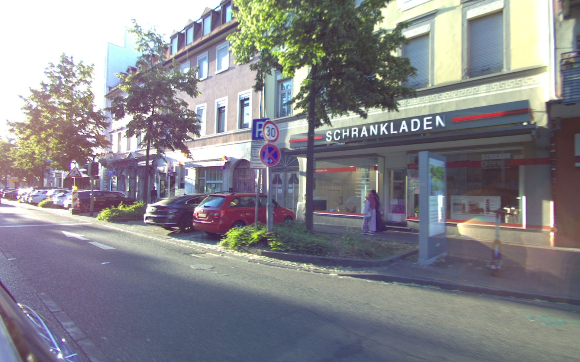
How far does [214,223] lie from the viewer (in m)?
9.24

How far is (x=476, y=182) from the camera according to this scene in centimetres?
1428

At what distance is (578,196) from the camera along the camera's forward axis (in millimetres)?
8523

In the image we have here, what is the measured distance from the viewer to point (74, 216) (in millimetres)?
17416

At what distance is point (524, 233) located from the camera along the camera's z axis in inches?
366

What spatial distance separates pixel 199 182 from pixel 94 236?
480 inches

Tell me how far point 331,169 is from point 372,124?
3.33m

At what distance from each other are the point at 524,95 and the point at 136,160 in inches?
1140

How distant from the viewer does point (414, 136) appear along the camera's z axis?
12.0m

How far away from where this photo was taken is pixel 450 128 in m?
9.56

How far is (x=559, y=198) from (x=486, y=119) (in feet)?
9.87

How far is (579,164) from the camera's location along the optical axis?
8556 millimetres

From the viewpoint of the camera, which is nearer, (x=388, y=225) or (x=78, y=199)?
(x=388, y=225)

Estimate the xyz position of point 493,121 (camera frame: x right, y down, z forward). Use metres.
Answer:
(6.08, -1.68, 8.81)

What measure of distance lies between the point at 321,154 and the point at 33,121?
24.2 m

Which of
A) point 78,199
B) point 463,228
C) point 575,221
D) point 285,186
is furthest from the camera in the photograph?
point 78,199

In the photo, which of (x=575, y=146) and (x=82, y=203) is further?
(x=82, y=203)

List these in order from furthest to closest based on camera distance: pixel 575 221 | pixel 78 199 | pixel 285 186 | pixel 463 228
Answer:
pixel 78 199 → pixel 285 186 → pixel 463 228 → pixel 575 221

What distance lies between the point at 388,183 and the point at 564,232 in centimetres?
573

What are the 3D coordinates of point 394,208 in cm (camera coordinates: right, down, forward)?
(462, 118, 1274)

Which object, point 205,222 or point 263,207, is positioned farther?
point 263,207

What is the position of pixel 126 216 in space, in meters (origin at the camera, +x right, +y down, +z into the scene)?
(-7.94, 1.75, 15.01)

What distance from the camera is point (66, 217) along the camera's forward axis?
16840mm
